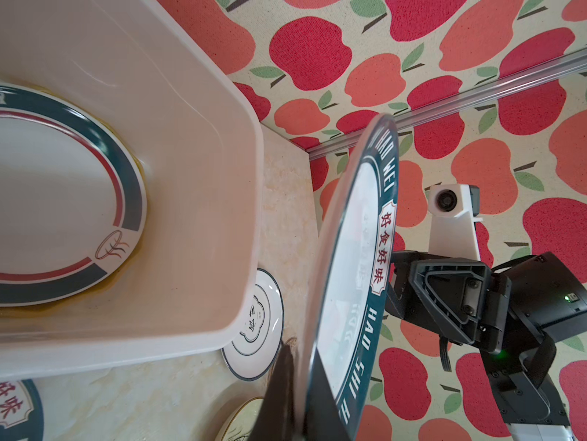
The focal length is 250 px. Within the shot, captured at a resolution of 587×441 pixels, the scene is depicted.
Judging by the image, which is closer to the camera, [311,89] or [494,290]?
[494,290]

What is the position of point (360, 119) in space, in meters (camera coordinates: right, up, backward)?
(0.197, 0.278, -0.716)

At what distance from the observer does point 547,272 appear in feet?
0.782

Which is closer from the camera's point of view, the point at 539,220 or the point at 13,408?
the point at 13,408

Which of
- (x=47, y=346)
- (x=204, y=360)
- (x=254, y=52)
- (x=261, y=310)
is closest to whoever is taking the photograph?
(x=47, y=346)

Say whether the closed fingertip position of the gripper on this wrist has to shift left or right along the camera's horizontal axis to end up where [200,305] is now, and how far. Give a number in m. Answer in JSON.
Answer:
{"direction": "left", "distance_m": 0.087}

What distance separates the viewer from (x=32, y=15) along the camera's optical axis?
18.8cm

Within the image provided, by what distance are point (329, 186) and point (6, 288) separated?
0.761 meters

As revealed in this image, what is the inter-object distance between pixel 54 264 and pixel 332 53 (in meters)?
0.502

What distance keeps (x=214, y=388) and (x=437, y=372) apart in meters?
0.614

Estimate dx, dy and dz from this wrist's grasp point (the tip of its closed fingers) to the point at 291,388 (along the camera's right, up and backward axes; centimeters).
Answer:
(-0.1, 0.4, 2.2)

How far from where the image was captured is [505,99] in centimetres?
61.8

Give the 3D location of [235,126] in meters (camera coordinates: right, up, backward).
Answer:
(-0.066, 0.100, -0.279)

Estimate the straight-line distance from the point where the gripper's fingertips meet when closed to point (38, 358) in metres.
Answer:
0.111

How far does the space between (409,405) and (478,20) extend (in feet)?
2.893

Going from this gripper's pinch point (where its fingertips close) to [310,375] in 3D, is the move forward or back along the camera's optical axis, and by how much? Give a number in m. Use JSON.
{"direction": "back", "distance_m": 0.023}

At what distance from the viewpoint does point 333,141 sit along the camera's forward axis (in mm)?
820

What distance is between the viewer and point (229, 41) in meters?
0.399

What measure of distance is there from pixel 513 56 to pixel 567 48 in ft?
0.370

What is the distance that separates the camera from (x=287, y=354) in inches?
3.42

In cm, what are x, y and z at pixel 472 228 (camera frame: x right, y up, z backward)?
(17.5, -0.7, -23.7)

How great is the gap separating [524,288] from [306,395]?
0.292 metres

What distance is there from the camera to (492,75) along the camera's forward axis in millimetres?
596

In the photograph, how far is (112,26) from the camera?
196 mm

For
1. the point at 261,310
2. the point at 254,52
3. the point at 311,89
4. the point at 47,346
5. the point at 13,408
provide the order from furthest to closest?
the point at 311,89 → the point at 261,310 → the point at 254,52 → the point at 13,408 → the point at 47,346

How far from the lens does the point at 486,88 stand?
62.2 cm

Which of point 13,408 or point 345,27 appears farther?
point 345,27
